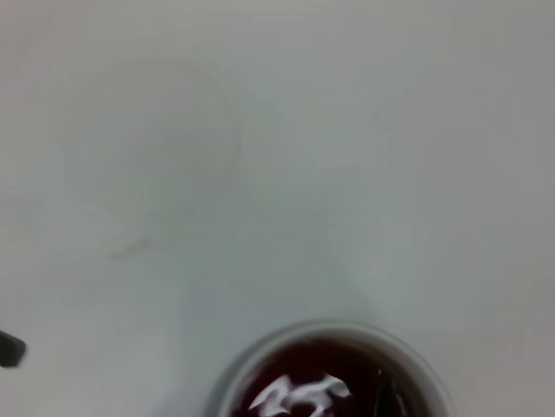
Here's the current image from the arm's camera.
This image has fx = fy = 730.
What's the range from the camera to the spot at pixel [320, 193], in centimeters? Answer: 34.2 cm
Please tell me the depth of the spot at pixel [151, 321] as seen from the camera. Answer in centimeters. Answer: 32.0 cm
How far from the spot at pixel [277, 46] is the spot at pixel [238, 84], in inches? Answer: 1.1 in
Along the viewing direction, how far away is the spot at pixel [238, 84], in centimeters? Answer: 35.6 cm
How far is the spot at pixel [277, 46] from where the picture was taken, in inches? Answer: 14.3 in
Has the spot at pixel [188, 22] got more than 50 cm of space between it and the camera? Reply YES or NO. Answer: NO
